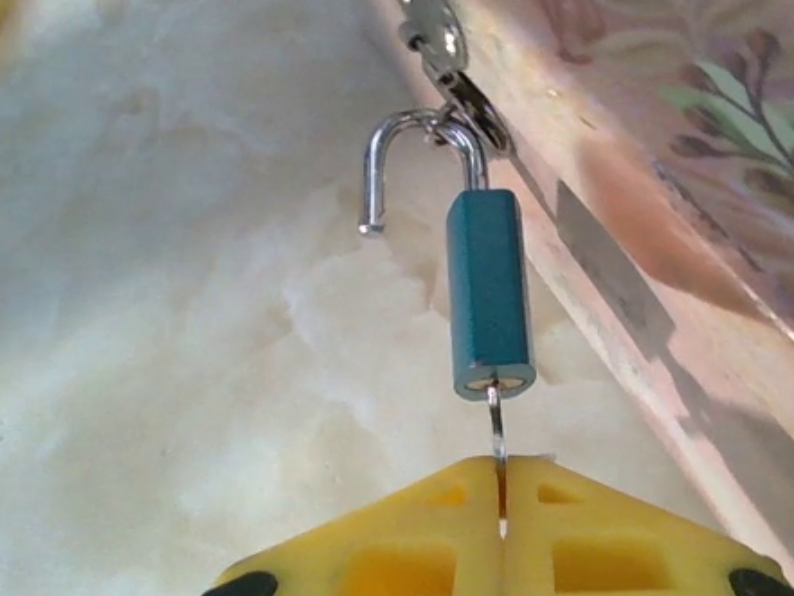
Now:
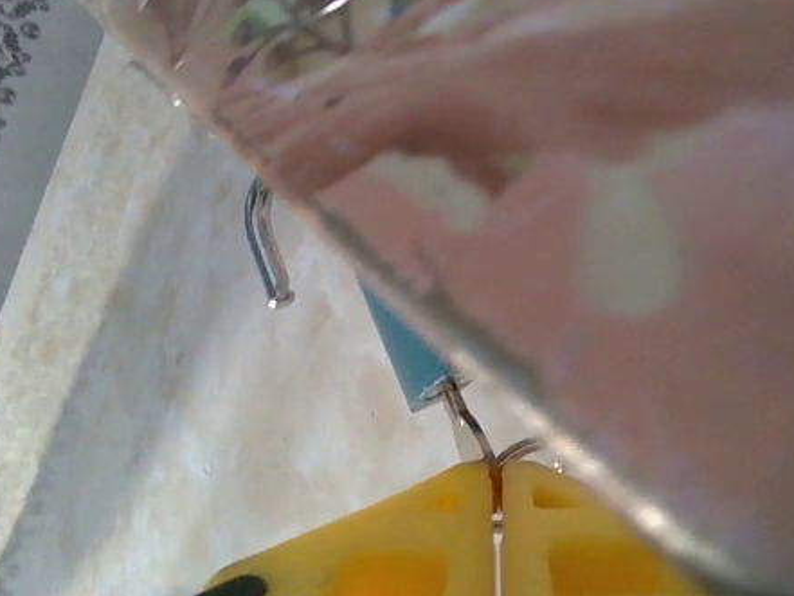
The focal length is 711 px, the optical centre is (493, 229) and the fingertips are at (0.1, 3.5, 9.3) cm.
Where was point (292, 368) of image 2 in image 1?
[203, 369]
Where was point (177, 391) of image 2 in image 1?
out of view
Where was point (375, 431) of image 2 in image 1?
[332, 496]
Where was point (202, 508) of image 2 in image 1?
out of view
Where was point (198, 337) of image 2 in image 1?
[28, 260]
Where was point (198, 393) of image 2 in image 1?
[5, 334]
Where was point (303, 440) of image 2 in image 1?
[200, 463]
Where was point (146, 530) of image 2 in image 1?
out of view
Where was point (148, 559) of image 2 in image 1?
out of view
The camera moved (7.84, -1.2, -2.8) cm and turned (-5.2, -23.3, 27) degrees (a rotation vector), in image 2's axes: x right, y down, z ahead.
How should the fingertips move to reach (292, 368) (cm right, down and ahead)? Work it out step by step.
In image 1: (203, 369)
Lens distortion: small
With the camera's turn undone = (203, 369) rotated by (5.2, 23.3, -27) degrees = (571, 341)
Parallax in x = 571 − 292 = 279 px
Pixels from centre = 571 − 493 = 78 px
Depth = (focal length × move right − pixels from centre × move ahead) / parallax = (711 × 7.84 − 78 × (-2.8)) / 279 = (5574.24 − (-218.4)) / 279 = 5792.64 / 279 = 20.8 cm
Right of the camera = (x − centre x) × depth / focal length = (292 − 493) × 20.8 / 711 = -5.9 cm
Down from the camera = (y − centre y) × depth / focal length = (368 − 229) × 20.8 / 711 = 4.1 cm
From the fingertips = (right, down, depth) − fingertips = (-5.9, 4.1, 20.8) − (0.1, 3.5, 9.3) = (-6.0, 0.6, 11.5) cm
If I closed now, would that point be between the fingertips? no
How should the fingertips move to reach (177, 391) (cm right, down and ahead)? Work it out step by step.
In image 1: out of view, so can't triangulate
Estimated depth ≈ 26.2 cm
Right of the camera ≈ -11.8 cm
Down from the camera ≈ 6.0 cm
From the fingertips = (right, down, depth) − fingertips = (-11.8, 6.0, 26.2) − (0.1, 3.5, 9.3) = (-11.9, 2.5, 16.9) cm
If I closed now, would that point be between the fingertips? no
